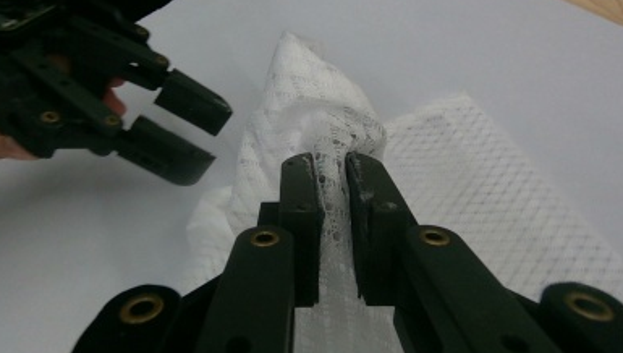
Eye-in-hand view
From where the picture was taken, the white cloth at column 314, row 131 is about 107 mm away.
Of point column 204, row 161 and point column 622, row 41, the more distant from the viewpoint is point column 622, row 41.
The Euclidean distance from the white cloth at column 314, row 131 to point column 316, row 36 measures 214 mm.
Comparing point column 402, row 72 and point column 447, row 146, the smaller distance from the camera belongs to point column 447, row 146.
